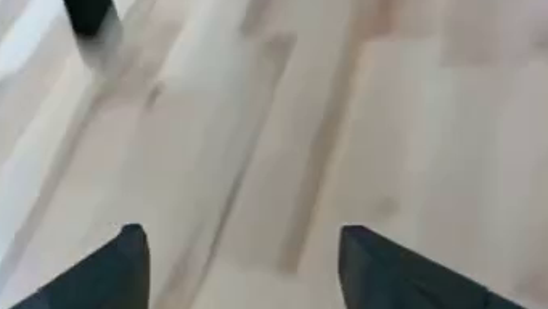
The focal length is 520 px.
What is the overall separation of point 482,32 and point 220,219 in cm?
17.7

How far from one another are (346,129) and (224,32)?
0.399 ft

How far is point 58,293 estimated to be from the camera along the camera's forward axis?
0.07 metres

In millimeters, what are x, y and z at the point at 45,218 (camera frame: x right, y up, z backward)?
(-139, -39, -301)

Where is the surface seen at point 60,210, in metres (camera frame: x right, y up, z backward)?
(-0.131, -0.034, -0.303)

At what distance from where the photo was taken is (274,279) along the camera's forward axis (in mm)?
250

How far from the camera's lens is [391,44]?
0.32 meters

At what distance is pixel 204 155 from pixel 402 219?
114 millimetres

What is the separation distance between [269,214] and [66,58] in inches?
8.77

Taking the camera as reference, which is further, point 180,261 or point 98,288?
point 180,261

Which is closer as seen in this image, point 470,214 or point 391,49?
point 470,214

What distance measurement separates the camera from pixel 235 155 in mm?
296

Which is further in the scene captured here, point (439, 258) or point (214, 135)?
point (214, 135)

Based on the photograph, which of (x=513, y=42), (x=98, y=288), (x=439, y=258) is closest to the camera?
(x=98, y=288)

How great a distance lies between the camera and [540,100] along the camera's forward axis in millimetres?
272

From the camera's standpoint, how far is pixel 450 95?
0.29 meters

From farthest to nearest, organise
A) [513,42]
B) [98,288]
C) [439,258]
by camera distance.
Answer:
[513,42], [439,258], [98,288]

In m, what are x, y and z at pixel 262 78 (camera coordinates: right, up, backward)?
(-0.008, 0.047, -0.324)

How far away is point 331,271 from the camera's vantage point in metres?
0.25

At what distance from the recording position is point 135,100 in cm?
34.1

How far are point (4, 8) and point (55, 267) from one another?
0.958 feet

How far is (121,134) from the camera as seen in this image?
327 mm

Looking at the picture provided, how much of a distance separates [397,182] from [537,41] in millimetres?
110
